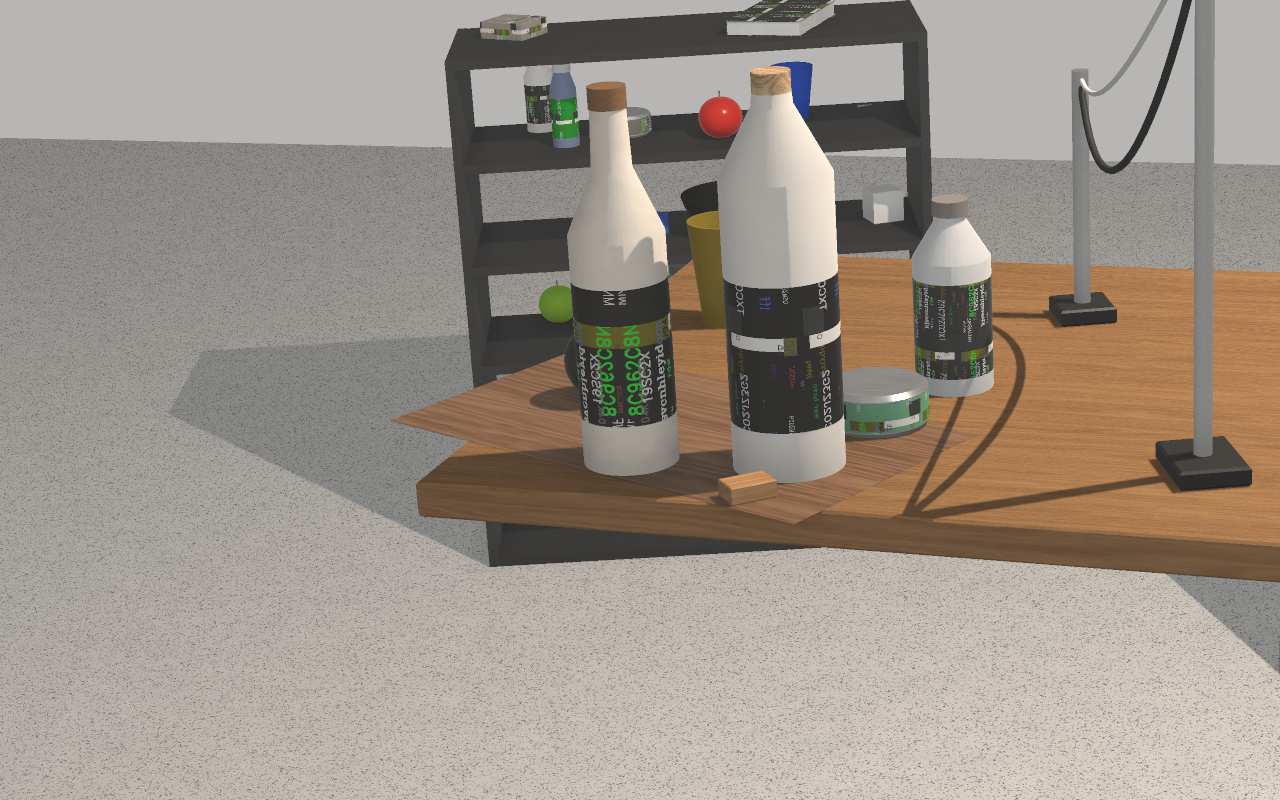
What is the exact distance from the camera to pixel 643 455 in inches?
79.14

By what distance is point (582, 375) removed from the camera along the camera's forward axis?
2.009 metres

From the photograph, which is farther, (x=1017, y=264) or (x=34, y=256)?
(x=34, y=256)

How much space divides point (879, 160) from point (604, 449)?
4.845 m

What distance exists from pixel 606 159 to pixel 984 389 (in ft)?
1.332

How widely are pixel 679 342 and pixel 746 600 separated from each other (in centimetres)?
174.3

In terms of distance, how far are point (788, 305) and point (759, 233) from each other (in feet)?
0.194

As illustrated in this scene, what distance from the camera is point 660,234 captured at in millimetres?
1975

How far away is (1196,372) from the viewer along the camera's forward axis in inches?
75.26

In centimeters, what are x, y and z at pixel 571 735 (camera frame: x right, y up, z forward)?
(-9.6, -47.0, 362.2)

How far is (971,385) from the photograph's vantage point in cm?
214.3

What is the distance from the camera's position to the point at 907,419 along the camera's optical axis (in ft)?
6.746

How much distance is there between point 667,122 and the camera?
13.886 feet

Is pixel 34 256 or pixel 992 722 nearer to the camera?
pixel 992 722

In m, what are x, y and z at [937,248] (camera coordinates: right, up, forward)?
(0.244, 0.124, 2.116)

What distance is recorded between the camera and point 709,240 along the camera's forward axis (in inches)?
92.02

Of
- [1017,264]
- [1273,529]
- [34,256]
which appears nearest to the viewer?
[1273,529]
